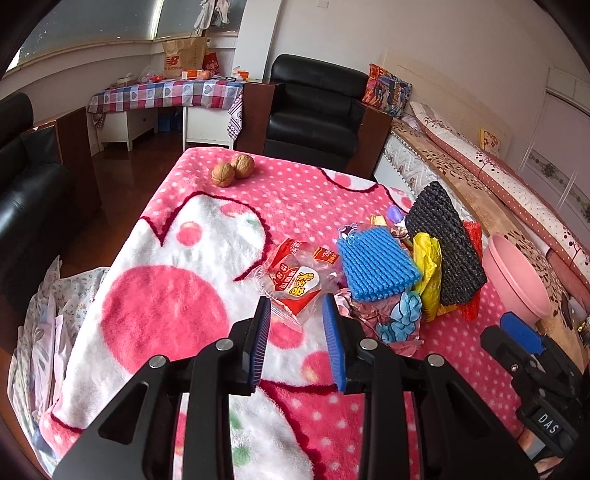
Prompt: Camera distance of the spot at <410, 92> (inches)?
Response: Around 56.0 in.

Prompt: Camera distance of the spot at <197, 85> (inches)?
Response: Around 40.8 in.

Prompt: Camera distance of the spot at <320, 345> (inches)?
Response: Around 6.5 in.

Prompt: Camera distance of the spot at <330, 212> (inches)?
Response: Around 11.8 in.

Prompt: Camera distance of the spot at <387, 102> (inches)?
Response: Around 55.0 in.

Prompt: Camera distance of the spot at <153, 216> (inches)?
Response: Around 8.5 in.

